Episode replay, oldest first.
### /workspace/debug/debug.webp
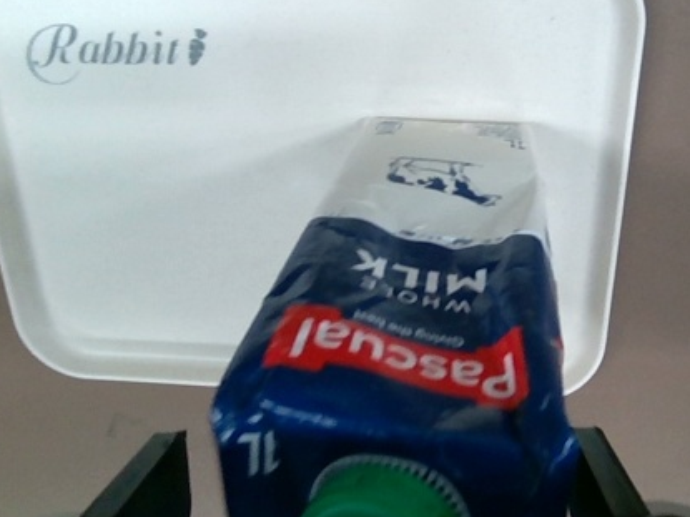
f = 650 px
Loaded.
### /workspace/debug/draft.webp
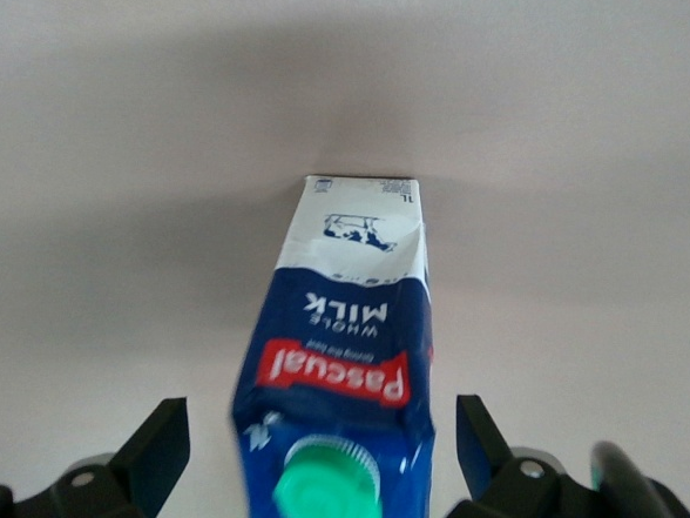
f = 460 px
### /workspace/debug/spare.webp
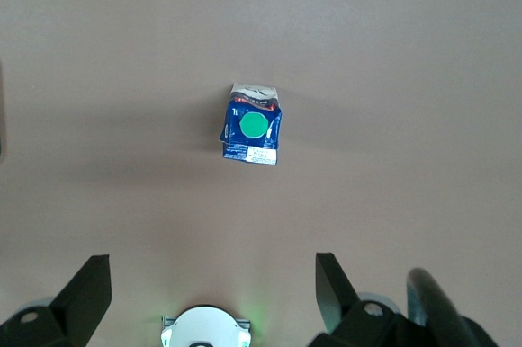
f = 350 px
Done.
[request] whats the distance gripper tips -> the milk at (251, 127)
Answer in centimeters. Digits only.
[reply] 28.2
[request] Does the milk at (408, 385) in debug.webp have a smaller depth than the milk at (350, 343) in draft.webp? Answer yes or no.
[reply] Yes
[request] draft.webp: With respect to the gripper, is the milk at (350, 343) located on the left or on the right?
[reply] right
